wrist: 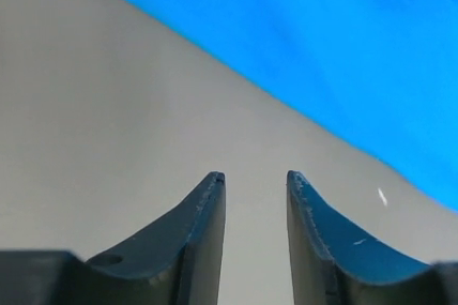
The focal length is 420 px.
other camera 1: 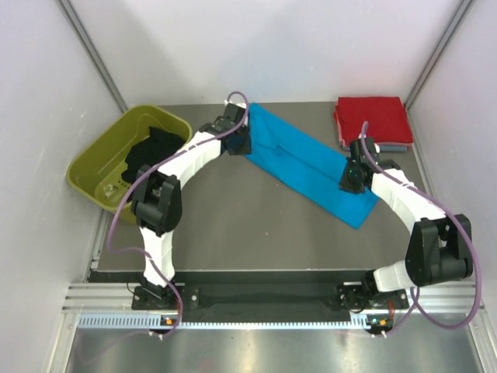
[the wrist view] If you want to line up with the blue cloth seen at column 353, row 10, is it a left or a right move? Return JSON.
{"value": "right"}
